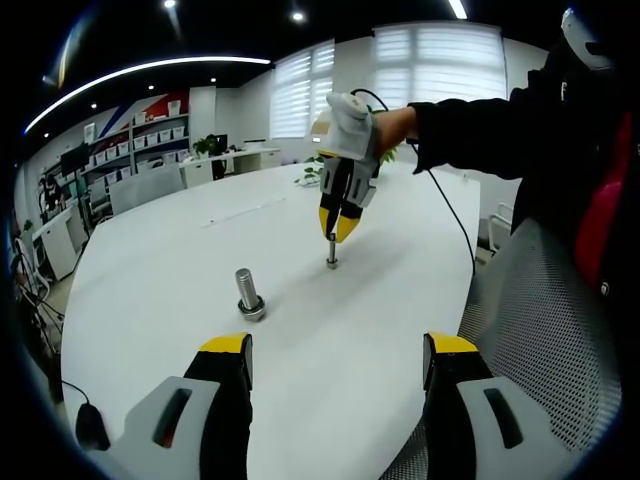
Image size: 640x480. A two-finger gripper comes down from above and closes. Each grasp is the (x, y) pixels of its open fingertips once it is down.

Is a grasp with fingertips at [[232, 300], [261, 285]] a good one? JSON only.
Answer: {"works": true}

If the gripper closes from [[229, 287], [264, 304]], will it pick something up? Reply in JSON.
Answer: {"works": true}

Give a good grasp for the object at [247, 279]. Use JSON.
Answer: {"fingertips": [[230, 299], [266, 289]]}

